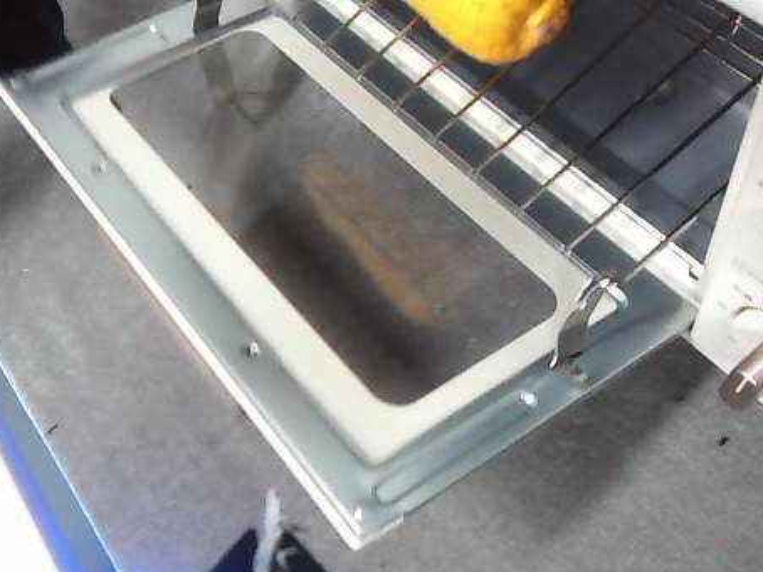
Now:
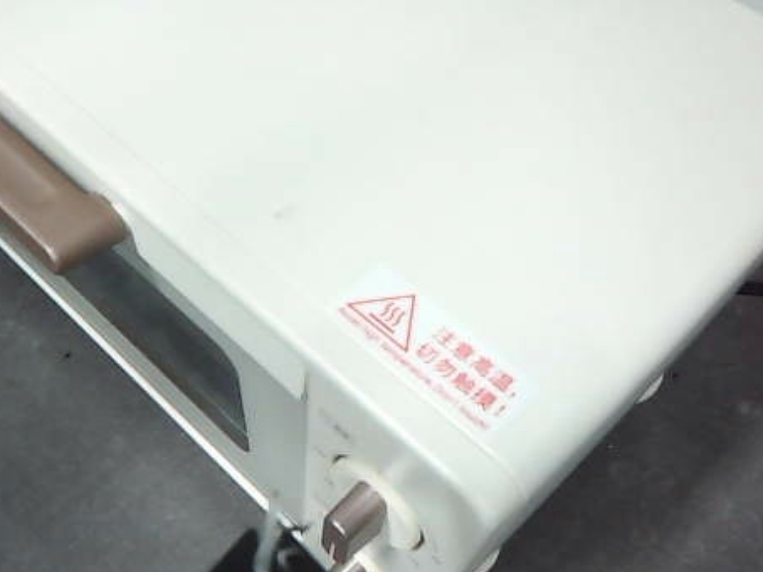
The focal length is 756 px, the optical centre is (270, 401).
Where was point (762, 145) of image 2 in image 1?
out of view
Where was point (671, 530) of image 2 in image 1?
out of view
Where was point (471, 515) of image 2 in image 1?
out of view
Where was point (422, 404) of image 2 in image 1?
out of view
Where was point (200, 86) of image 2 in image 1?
out of view
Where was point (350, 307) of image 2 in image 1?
out of view
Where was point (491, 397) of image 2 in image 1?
out of view
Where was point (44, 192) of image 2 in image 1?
out of view
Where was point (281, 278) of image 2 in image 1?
out of view
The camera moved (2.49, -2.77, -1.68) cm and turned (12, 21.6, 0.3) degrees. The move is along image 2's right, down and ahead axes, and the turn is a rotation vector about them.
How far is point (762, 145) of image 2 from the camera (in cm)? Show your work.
In image 1: out of view, so can't triangulate
Depth by eye ≈ 22.8 cm
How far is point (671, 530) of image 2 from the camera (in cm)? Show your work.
In image 1: out of view, so can't triangulate
Depth by eye ≈ 38.4 cm
